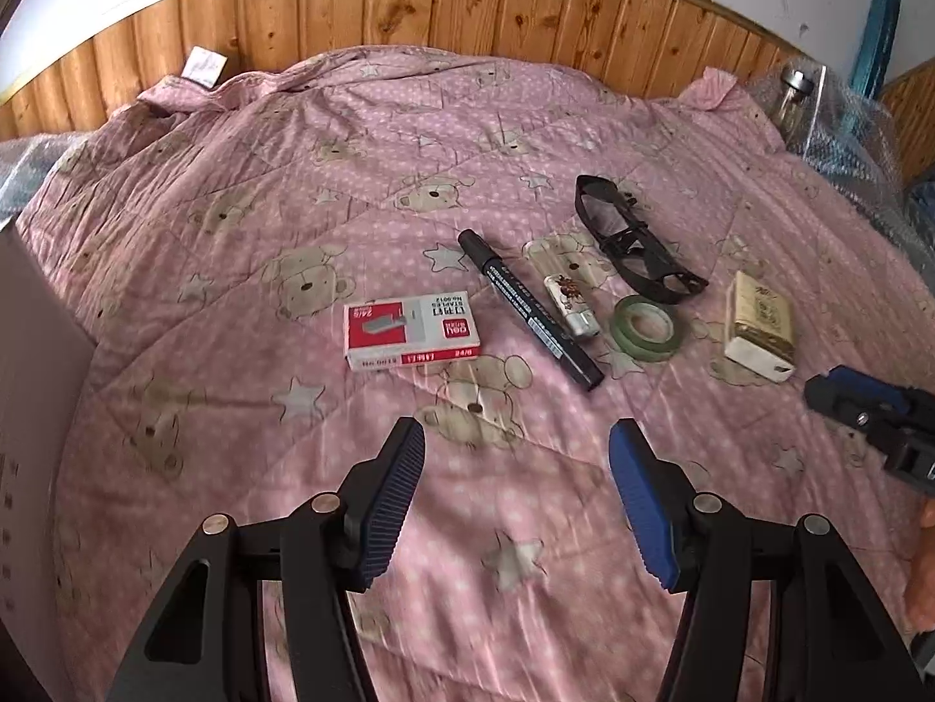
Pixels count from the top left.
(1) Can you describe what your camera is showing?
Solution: My open gripper is over a patterned quilt with several small everyday objects spread across it, and there is wood panelling behind.
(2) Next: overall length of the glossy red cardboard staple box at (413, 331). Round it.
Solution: About 0.07 m.
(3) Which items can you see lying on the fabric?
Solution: A staples box, marker, small white tube, green tape roll, black-framed glasses and a small gold-and-white box.
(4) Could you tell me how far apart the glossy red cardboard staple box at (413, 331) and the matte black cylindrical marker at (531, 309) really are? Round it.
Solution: About 0.07 m.
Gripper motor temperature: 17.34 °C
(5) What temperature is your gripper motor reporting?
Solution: My gripper motor is reporting 17.34 °C.
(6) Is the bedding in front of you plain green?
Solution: No, it's pink with a pattern.
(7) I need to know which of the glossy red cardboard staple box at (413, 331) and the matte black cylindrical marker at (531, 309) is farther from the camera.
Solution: The matte black cylindrical marker.
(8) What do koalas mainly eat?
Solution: Eucalyptus leaves.
